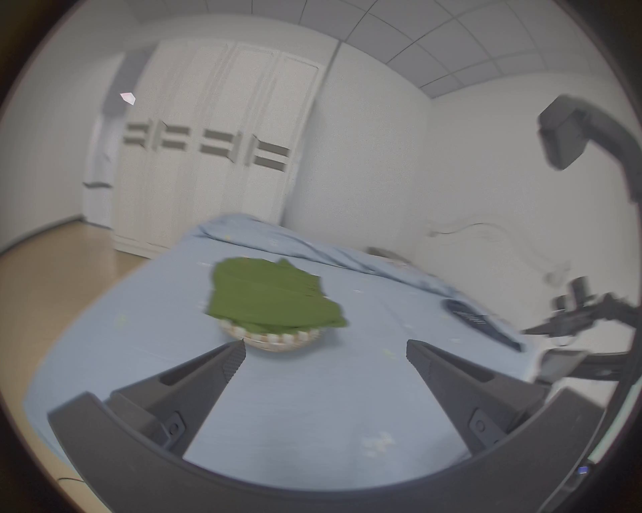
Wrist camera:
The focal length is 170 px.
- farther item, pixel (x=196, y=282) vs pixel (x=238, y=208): pixel (x=238, y=208)
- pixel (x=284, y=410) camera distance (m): 0.21
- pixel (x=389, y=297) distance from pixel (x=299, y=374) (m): 0.60
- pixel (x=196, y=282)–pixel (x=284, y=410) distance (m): 0.42
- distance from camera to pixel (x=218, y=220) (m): 1.01
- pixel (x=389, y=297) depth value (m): 0.77
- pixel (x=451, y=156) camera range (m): 1.50
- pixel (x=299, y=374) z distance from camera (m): 0.28
